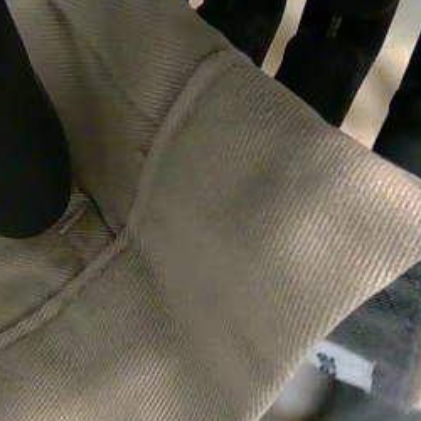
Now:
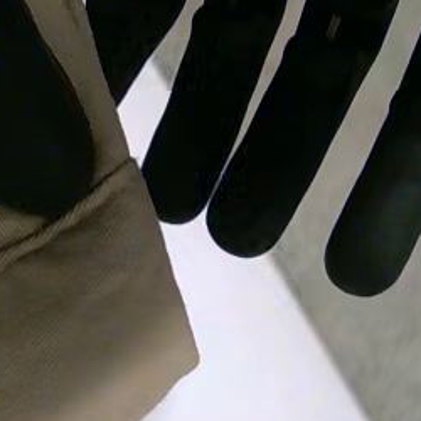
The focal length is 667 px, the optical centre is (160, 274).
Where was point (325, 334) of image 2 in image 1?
out of view
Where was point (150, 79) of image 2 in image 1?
hidden
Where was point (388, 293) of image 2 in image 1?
out of view
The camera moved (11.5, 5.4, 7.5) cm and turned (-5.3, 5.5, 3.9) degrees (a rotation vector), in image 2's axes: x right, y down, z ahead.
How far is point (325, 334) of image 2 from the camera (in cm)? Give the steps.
In image 1: out of view, so can't triangulate
Estimated depth ≈ 57.8 cm
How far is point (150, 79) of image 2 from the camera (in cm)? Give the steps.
In image 1: hidden, so can't triangulate
Estimated depth ≈ 58.4 cm
